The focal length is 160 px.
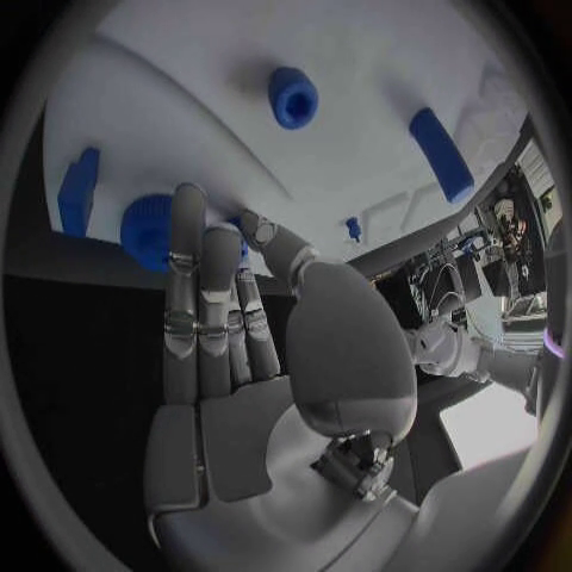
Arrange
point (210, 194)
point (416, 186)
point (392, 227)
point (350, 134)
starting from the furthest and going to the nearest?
point (392, 227), point (416, 186), point (210, 194), point (350, 134)

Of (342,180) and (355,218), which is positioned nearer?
(342,180)

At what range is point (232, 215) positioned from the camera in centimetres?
10.9

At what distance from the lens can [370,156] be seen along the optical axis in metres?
0.08

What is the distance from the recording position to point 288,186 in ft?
0.30

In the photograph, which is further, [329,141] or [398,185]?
[398,185]

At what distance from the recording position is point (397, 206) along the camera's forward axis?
134 mm

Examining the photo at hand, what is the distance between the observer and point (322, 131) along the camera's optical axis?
61 millimetres

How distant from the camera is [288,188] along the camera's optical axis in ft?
0.31

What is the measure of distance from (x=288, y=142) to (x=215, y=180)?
0.04 metres

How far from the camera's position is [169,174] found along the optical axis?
2.51 inches

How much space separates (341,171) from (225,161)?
0.230 feet

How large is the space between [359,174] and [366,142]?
26 mm

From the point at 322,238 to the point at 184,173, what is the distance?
6.07 inches

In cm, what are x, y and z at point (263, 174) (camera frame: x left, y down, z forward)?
(1.0, -5.2, 8.5)

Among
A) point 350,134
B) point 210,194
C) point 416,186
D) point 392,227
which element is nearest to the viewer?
point 350,134

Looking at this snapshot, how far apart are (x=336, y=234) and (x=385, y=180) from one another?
8.2 cm

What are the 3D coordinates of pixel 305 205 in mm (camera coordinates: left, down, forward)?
(-19, -51, 121)

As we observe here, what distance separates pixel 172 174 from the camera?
0.211 ft

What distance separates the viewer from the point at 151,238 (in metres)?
0.07

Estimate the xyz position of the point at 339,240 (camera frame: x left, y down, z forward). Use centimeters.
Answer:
(-7.6, -4.8, 20.1)

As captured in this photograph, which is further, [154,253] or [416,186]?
[416,186]
